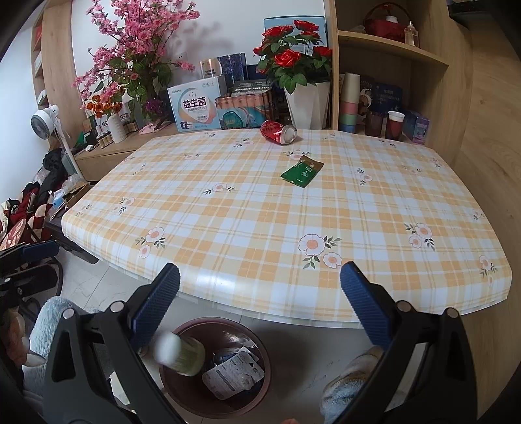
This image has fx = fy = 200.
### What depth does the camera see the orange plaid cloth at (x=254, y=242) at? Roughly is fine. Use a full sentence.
Measured from the camera, the orange plaid cloth at (x=254, y=242) is 0.30 m away.

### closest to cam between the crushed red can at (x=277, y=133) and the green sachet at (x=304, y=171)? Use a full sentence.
Between the crushed red can at (x=277, y=133) and the green sachet at (x=304, y=171), the lens is nearest to the green sachet.

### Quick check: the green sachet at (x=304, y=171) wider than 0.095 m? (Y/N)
N

